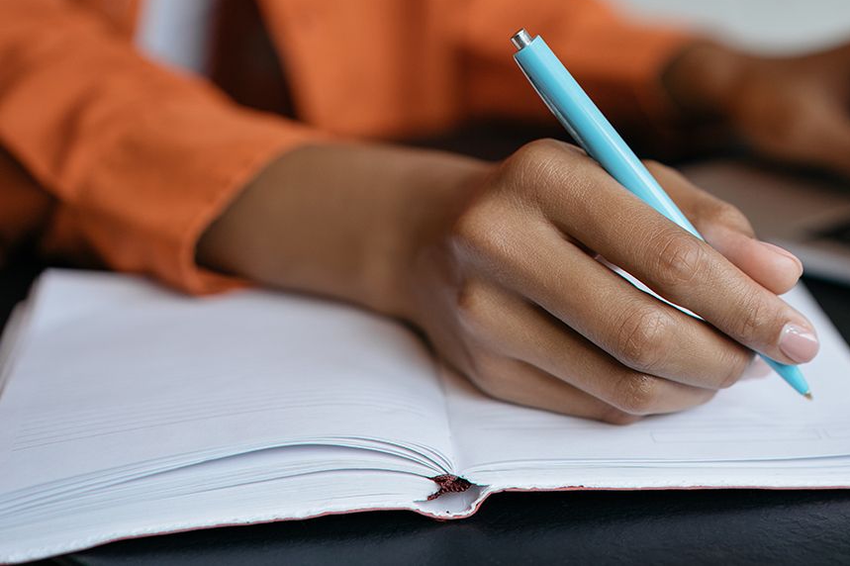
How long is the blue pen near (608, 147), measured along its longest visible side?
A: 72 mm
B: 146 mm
B

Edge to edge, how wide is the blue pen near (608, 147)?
10 mm

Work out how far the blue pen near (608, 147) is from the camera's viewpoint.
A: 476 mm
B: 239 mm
A

